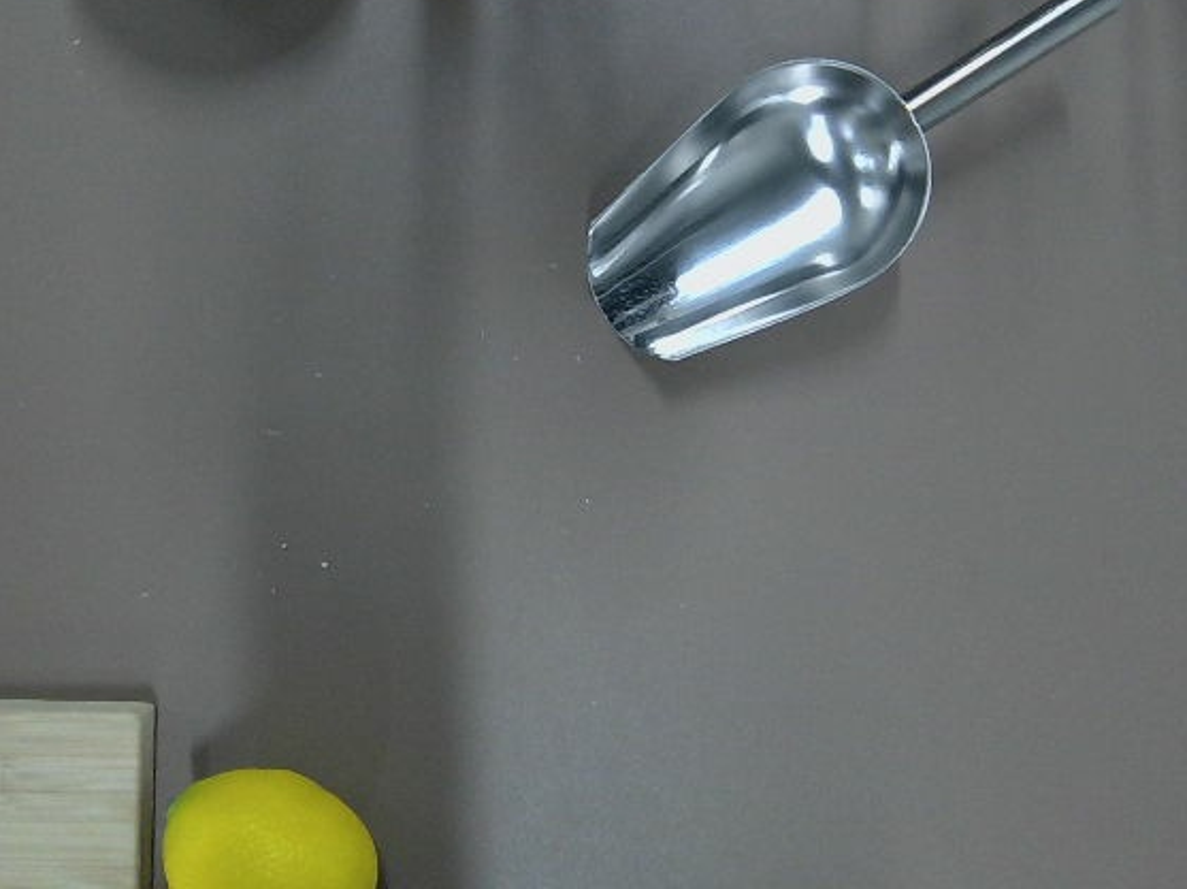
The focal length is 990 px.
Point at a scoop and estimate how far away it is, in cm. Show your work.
Pixel: (787, 197)
Edge pixels: (787, 62), (919, 221)
Span in pixels = sqrt((919 - 787)^2 + (221 - 62)^2) = 207 px
Actual span ≈ 8.8 cm
Depth = focal length * actual span / span in pixels = 990 * 8.8 / 207 = 42.1 cm
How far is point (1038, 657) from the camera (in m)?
0.43
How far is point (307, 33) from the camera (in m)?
0.45
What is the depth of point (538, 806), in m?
0.42
